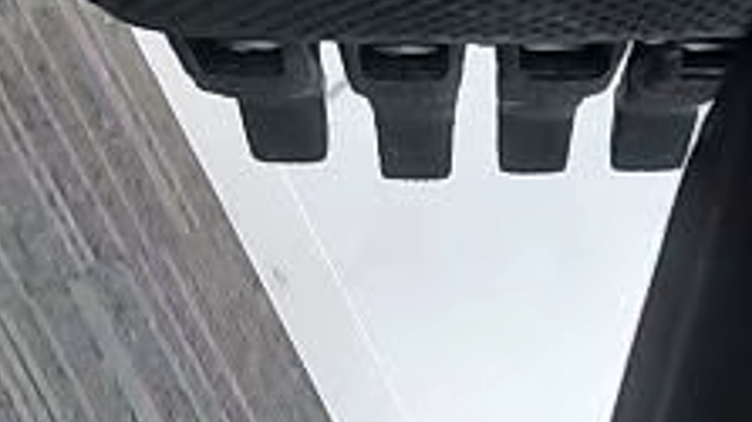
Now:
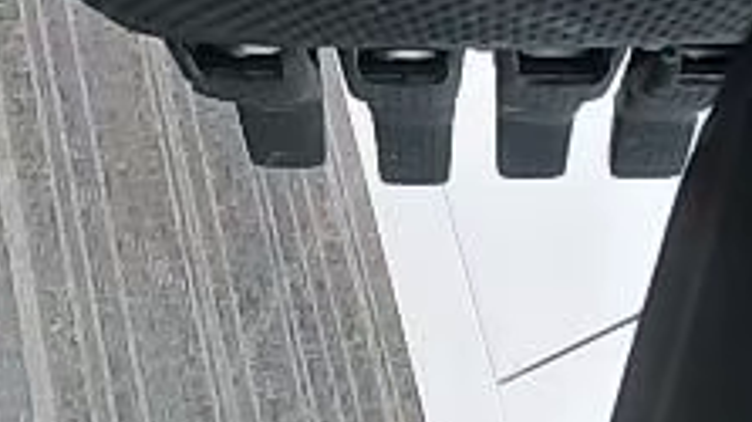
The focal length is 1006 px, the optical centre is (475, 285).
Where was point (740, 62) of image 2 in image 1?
on the gripper
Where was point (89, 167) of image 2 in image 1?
out of view
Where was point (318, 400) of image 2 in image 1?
[77, 215]
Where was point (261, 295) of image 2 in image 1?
out of view
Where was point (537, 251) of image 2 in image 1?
out of view
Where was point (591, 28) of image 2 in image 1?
on the gripper
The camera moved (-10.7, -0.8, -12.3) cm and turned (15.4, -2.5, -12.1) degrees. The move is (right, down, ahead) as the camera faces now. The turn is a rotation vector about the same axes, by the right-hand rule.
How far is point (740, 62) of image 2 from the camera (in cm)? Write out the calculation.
In image 1: it moves with the camera, so can't triangulate
Depth by eye ~ 6.0 cm
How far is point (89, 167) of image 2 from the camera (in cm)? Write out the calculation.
In image 1: out of view, so can't triangulate
Depth by eye ~ 71.9 cm
